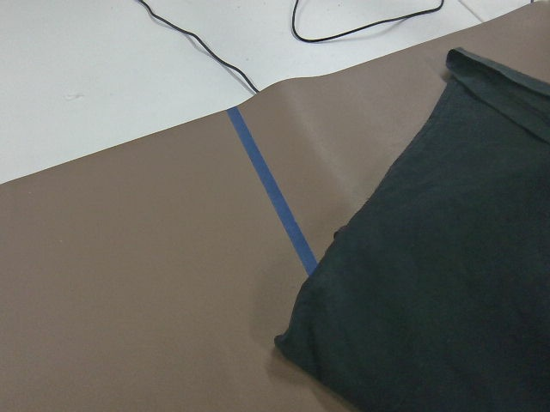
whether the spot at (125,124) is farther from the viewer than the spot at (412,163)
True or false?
True.
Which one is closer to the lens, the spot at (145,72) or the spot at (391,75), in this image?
spot at (391,75)
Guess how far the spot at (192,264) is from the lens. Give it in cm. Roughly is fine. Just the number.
29
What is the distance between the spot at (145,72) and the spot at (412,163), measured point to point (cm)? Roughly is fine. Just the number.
38
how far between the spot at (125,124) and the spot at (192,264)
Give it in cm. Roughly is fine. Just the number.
28
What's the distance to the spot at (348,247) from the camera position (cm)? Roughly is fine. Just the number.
28
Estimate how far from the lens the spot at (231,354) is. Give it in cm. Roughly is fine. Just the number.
26
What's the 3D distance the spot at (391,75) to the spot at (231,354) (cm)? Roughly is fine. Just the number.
28
